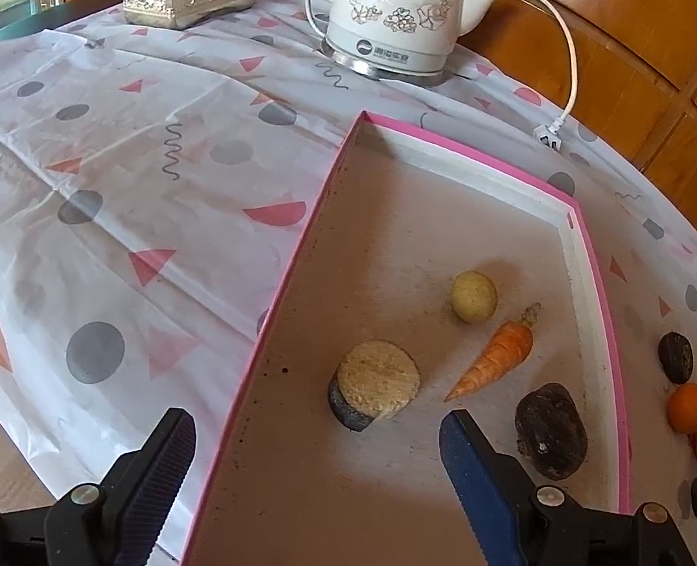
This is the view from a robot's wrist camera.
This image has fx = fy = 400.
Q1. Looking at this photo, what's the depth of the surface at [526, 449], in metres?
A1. approximately 0.156 metres

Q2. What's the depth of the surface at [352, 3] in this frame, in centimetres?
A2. approximately 34.6 centimetres

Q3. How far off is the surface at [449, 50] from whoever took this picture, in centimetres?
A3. approximately 39.2 centimetres

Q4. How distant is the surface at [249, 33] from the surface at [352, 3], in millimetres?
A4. approximately 139 millimetres

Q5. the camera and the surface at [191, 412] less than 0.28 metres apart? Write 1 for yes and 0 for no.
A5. 1

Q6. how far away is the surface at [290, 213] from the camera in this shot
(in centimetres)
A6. approximately 23.3 centimetres

